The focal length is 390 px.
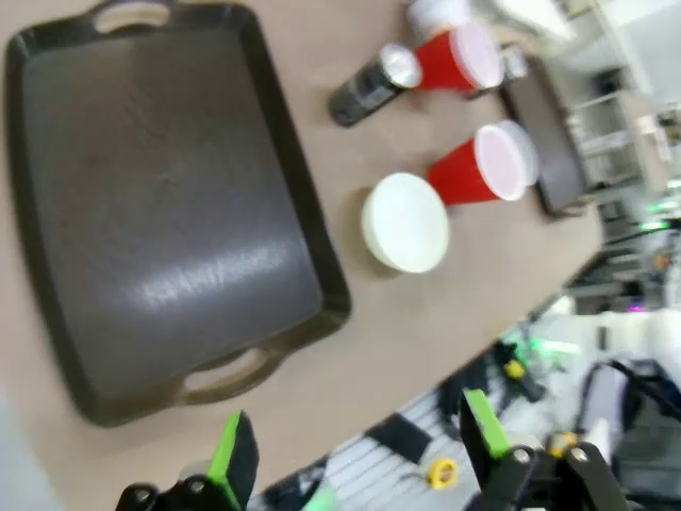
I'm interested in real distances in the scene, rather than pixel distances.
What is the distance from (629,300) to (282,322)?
302.4 centimetres

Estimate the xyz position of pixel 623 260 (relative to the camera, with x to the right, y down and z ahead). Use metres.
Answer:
(2.116, -0.026, 2.250)

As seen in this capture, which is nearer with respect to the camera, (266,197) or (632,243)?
(266,197)

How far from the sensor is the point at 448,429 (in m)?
0.647

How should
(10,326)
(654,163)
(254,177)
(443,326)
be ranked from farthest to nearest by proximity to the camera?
(654,163), (443,326), (254,177), (10,326)

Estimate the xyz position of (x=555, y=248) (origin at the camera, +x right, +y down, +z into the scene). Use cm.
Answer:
(42.3, -2.9, 64.5)

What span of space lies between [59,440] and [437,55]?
57.8 centimetres

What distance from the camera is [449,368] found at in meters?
0.461

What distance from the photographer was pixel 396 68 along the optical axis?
34.9 cm

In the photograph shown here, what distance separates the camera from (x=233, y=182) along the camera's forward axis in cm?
36.1

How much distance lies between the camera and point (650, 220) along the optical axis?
191.4 cm

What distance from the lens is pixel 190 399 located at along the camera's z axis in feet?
0.969

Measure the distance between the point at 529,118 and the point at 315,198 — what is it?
1.769ft

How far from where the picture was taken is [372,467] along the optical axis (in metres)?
0.575

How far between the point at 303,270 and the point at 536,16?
1110mm

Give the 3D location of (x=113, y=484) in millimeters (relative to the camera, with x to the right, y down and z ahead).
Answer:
(-201, 203, 274)

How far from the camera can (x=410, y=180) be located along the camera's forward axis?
422 millimetres

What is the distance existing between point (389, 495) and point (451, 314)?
1.161 ft

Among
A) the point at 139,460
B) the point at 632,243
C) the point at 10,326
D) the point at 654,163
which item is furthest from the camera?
the point at 632,243

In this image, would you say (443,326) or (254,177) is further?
(443,326)

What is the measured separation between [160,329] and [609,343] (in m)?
0.822

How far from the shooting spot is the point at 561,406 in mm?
847

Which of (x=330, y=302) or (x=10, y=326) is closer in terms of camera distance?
(x=10, y=326)
